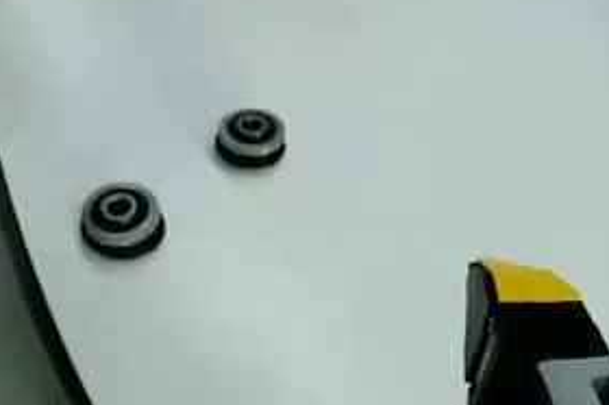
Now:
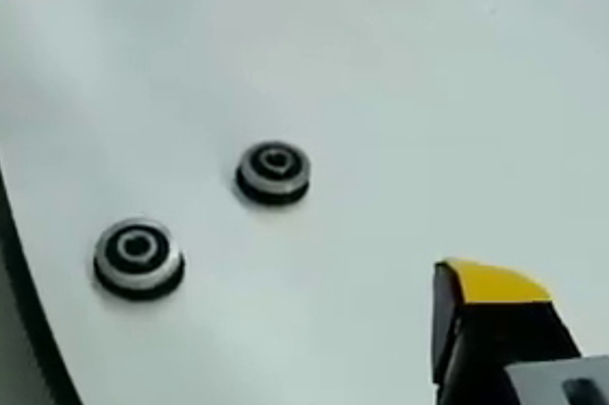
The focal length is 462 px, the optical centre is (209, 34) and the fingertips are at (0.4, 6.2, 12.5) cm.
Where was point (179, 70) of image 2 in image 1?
[162, 49]
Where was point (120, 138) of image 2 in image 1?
[106, 113]
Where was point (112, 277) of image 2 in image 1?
[96, 237]
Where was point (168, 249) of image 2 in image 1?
[148, 209]
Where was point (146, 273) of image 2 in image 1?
[128, 231]
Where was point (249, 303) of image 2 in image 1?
[226, 260]
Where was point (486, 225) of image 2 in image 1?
[472, 196]
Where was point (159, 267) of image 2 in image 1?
[139, 225]
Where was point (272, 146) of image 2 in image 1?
[249, 113]
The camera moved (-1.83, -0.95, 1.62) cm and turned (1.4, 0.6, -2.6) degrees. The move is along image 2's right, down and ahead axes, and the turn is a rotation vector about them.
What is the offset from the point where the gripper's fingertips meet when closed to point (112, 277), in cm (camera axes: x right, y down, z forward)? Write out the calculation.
Match in image 1: (96, 237)
Lens distortion: large, but it has little effect on this depth
With the camera's turn undone = (96, 237) rotated by (-1.4, -0.6, 2.6) degrees = (80, 246)
Disparity in x = 80 − 112 = -32 px
Pixels from centre = 80 − 209 = -129 px
Depth = (focal length × move right − pixels from centre × move ahead) / disparity = (462 × (-1.83) − (-129) × 1.62) / (-32) = (-845.46 − (-208.98)) / (-32) = -636.48 / (-32) = 19.9 cm
Right of the camera ≈ -4.8 cm
Down from the camera ≈ 11.8 cm
Offset = (right, down, depth) − fingertips = (-4.8, 11.8, 19.9) − (0.4, 6.2, 12.5) = (-5.2, 5.6, 7.4) cm
If I closed now, would that point be between the fingertips? no
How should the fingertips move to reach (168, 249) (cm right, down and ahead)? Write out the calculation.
Match in image 1: (148, 209)
Lens distortion: large, but it has little effect on this depth
With the camera's turn undone = (148, 209) rotated by (-1.4, -0.6, 2.6) degrees = (134, 219)
Disparity in x = 134 − 168 = -34 px
Pixels from centre = 134 − 209 = -75 px
Depth = (focal length × move right − pixels from centre × move ahead) / disparity = (462 × (-1.83) − (-75) × 1.62) / (-34) = (-845.46 − (-121.5)) / (-34) = -723.96 / (-34) = 21.3 cm
Right of the camera ≈ -2.1 cm
Down from the camera ≈ 10.7 cm
Offset = (right, down, depth) − fingertips = (-2.1, 10.7, 21.3) − (0.4, 6.2, 12.5) = (-2.5, 4.5, 8.8) cm
If I closed now, would that point be between the fingertips? no
